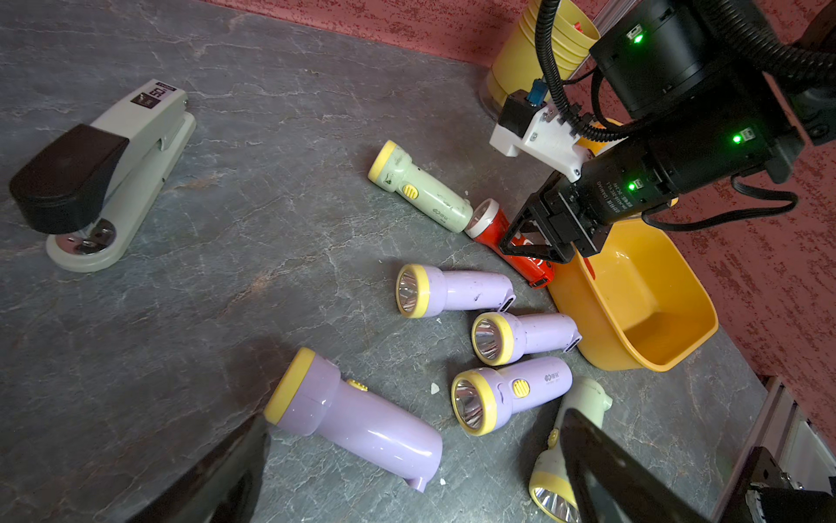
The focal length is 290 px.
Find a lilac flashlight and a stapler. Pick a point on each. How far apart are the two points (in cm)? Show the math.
Lilac flashlight: pixel (326, 405), depth ~ 18.2 cm
Stapler: pixel (85, 189), depth ~ 16.6 cm
Offset in the image plane ~ 18.0 cm
Depth offset = 18.2 - 16.6 = 1.6 cm
Straight-line distance = sqrt(offset in the image plane**2 + depth offset**2) = sqrt(18.0**2 + 1.6**2) = 18.1 cm
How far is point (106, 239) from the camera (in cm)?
19.8
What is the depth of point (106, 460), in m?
0.162
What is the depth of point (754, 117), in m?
0.171
